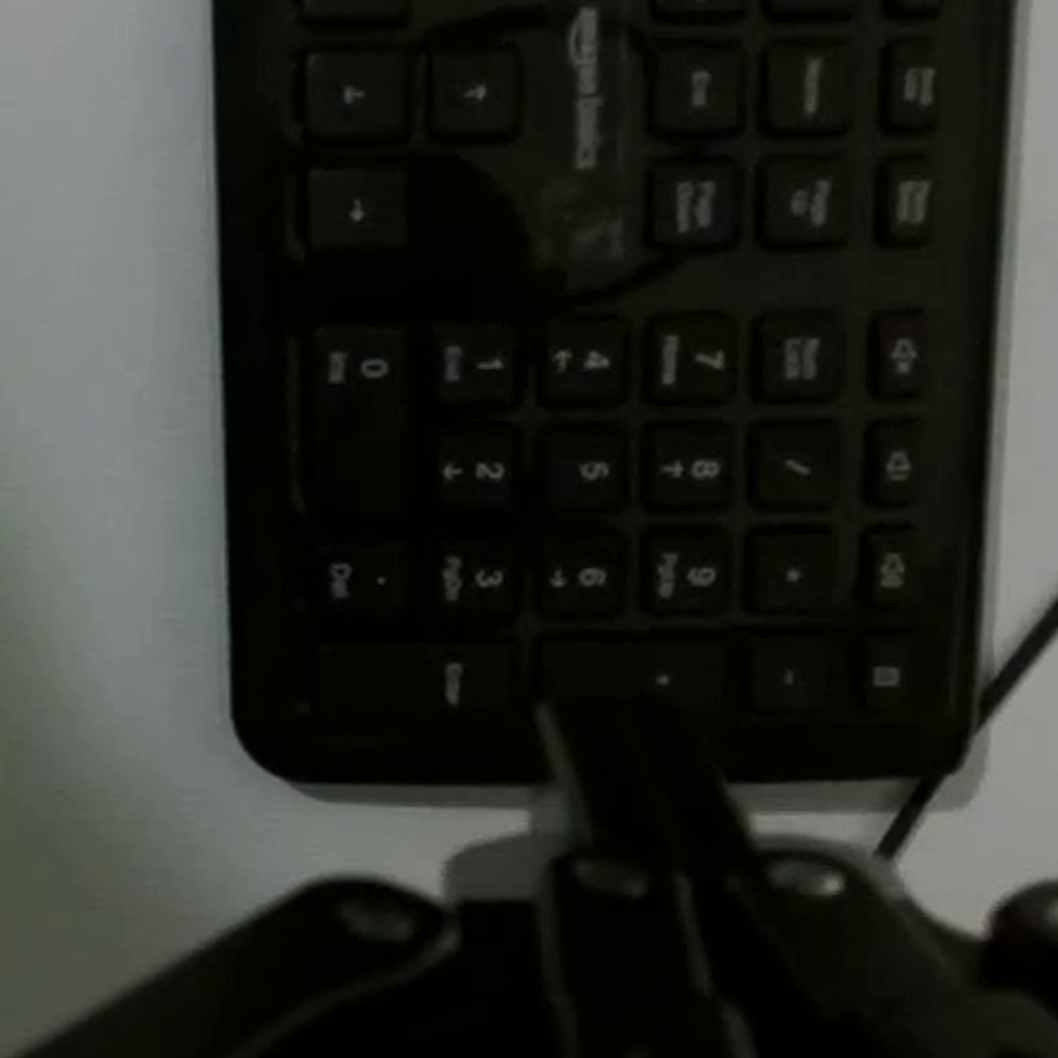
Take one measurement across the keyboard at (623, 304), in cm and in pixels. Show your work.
True size ≈ 13.6 cm
Edges: (223, 304), (997, 304)
Apparent size = 997 - 223 = 774 px
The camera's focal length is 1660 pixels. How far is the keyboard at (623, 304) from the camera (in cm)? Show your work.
Depth = focal length * true size / apparent size = 1660 * 13.6 / 774 = 29.2 cm
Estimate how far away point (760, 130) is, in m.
0.284
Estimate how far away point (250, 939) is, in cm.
12.0
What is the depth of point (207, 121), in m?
0.295
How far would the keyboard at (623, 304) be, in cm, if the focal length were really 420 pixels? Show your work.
Depth = focal length * true size / apparent size = 420 * 13.6 / 774 = 7.4 cm
